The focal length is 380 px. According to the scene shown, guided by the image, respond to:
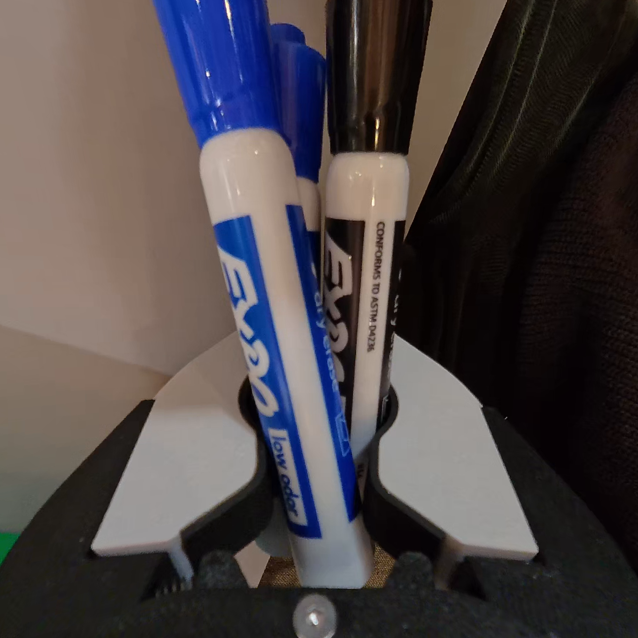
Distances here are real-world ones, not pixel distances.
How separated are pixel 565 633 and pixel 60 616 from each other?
71 mm

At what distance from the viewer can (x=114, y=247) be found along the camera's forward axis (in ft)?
0.500

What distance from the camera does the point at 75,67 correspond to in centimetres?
14.1

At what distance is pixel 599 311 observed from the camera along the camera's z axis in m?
0.218

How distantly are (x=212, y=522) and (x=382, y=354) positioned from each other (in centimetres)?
4.9

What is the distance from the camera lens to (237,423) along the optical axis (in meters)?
0.085

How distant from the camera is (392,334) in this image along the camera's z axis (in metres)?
0.086

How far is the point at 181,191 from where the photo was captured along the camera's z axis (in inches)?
6.20

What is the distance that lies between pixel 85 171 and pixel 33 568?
0.135 meters

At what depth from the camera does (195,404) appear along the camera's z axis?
0.301 feet

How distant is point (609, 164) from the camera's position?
0.238m

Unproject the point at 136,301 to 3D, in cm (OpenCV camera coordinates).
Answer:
(-7.5, -0.5, 15.8)

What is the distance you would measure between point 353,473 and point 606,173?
0.257 metres

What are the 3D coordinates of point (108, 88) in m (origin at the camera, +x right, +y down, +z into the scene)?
(-0.074, -0.079, 0.145)

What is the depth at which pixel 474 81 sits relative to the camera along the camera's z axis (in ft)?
0.868

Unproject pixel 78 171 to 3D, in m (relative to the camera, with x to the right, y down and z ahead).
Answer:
(-0.087, -0.051, 0.145)
